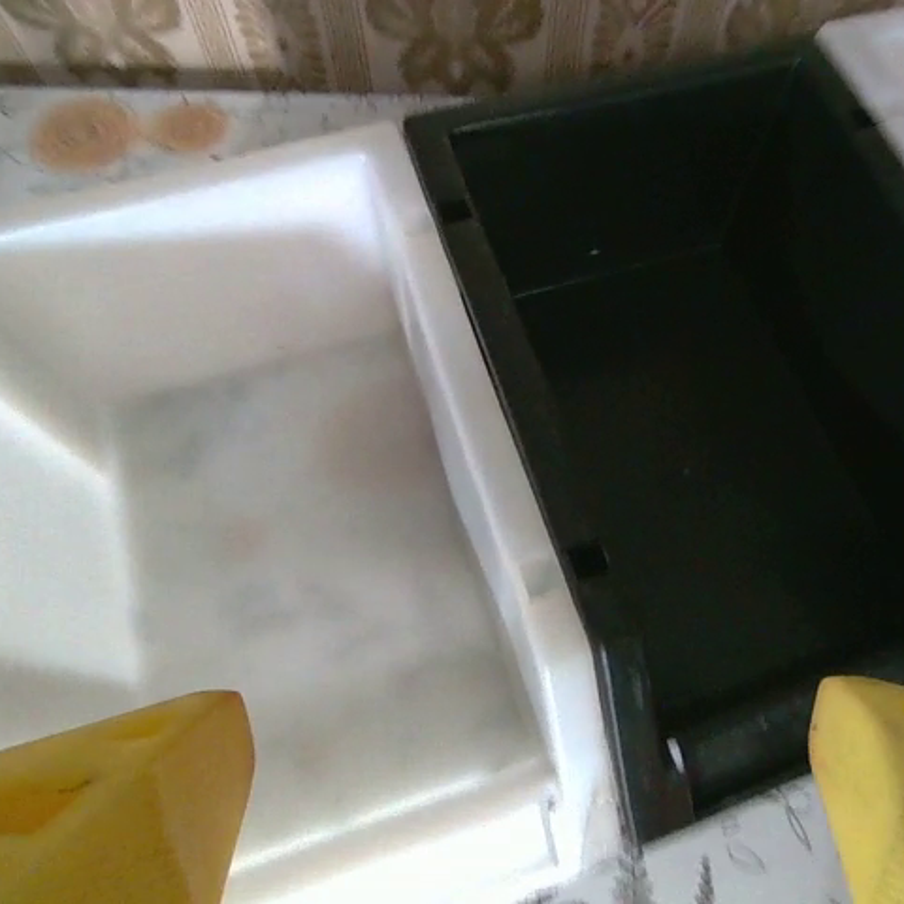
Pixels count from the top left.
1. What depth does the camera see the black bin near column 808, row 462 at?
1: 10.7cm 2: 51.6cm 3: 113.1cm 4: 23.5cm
4
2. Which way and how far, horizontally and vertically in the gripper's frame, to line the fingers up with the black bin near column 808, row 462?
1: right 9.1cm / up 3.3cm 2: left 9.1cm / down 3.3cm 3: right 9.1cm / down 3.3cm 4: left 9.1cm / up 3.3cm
3
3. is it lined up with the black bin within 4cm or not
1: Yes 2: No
2
